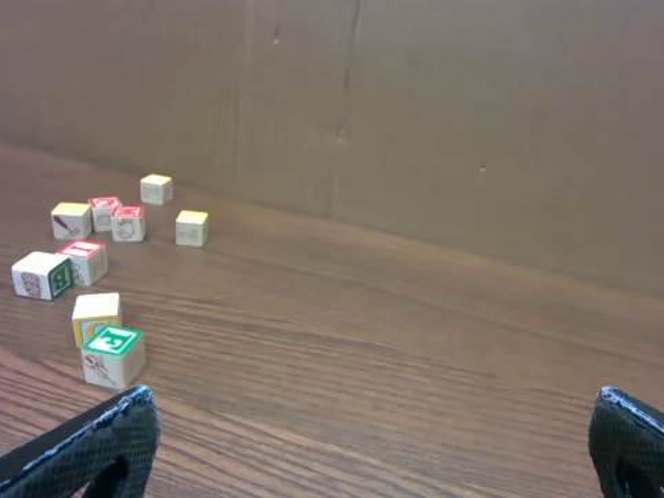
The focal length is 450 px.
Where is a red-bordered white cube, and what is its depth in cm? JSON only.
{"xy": [85, 259], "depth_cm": 40.3}
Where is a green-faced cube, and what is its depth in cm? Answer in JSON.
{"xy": [114, 345], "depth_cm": 31.1}
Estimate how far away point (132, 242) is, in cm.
49.6
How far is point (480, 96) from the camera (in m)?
0.545
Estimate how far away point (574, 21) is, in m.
0.495
